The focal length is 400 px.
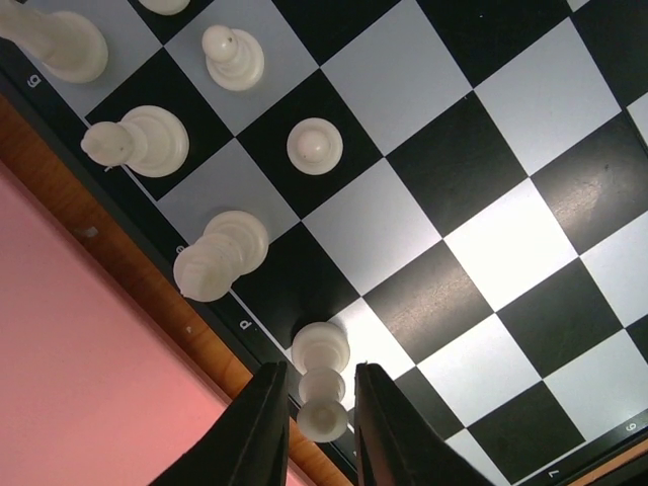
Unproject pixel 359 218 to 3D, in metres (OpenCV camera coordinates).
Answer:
(0.012, -0.008, 0.122)

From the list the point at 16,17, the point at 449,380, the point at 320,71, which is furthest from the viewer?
the point at 449,380

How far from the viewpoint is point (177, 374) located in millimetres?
150

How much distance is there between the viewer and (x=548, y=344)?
0.132m

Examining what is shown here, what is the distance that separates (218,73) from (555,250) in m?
0.114

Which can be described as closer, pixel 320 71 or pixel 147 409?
pixel 320 71

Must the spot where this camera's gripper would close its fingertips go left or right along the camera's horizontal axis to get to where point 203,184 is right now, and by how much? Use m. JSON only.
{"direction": "left", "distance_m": 0.036}

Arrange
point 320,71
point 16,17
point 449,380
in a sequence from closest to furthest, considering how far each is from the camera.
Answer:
point 16,17, point 320,71, point 449,380

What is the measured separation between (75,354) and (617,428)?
0.656ft

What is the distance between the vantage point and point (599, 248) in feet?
0.407

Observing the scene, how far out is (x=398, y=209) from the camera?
0.398ft

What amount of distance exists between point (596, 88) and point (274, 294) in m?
0.113

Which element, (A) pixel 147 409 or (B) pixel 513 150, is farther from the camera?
(A) pixel 147 409

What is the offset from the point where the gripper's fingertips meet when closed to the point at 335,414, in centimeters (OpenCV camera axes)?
(0.3, 0.8, 0.3)

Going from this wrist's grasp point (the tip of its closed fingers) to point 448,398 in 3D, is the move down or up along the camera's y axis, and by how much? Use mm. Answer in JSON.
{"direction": "down", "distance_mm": 19}

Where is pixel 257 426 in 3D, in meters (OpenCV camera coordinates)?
(-0.010, 0.029, 0.063)

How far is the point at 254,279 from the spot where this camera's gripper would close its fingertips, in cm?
4.5

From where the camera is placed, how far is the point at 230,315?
0.130 m

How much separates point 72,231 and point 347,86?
0.108 metres

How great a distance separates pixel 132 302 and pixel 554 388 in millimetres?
149

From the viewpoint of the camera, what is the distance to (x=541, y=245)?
0.406 ft

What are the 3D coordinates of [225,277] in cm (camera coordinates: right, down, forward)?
(-2.1, 0.7, 8.7)

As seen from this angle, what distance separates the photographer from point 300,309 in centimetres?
12.9

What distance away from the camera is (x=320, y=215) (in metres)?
0.122

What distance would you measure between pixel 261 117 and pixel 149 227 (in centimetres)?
4.9

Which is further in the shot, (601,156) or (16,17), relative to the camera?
(601,156)

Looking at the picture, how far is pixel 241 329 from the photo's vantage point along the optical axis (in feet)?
0.430
